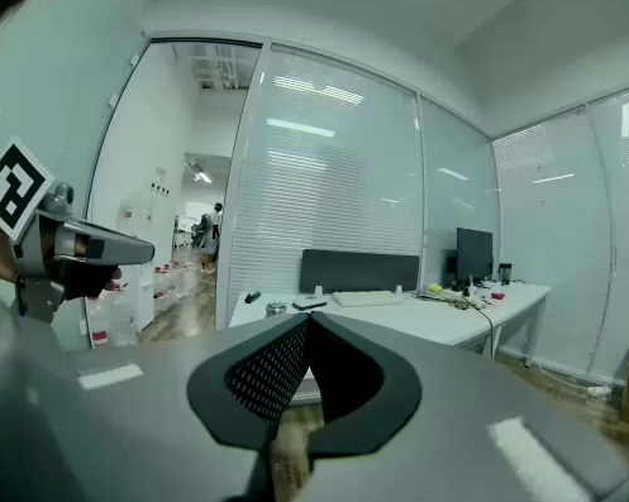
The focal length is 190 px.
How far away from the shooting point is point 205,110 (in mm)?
2307

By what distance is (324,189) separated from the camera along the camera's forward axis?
1038 millimetres

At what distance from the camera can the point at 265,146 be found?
92.7cm

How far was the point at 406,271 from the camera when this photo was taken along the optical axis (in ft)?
3.880

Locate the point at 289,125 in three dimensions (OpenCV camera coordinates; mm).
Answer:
(-148, -719, 949)

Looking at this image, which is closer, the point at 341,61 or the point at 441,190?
the point at 341,61

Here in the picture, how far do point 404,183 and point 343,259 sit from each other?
2.257 feet

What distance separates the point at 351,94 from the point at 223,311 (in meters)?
1.568

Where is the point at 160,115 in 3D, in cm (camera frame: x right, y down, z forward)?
(-176.6, -145.2, 144.7)

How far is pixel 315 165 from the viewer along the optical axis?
1.012 m

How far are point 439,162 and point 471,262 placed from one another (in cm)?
81.8

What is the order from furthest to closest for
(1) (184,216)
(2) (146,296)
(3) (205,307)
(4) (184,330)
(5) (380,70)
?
(1) (184,216)
(3) (205,307)
(4) (184,330)
(2) (146,296)
(5) (380,70)

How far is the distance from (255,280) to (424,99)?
1.950 metres

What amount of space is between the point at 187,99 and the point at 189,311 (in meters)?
2.958

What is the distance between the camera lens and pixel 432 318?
2.574 ft

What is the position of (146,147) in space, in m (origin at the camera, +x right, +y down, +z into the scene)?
(-1.786, -1.016, 1.413)

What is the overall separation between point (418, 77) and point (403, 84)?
0.288 m

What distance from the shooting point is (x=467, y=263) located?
3.922ft

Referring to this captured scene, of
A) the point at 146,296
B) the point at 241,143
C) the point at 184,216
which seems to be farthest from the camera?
the point at 184,216

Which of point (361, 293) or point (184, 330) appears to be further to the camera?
point (184, 330)

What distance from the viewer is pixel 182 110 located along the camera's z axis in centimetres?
189.1

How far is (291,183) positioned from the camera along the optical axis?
3.238 feet

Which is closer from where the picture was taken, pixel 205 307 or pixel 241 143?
pixel 241 143
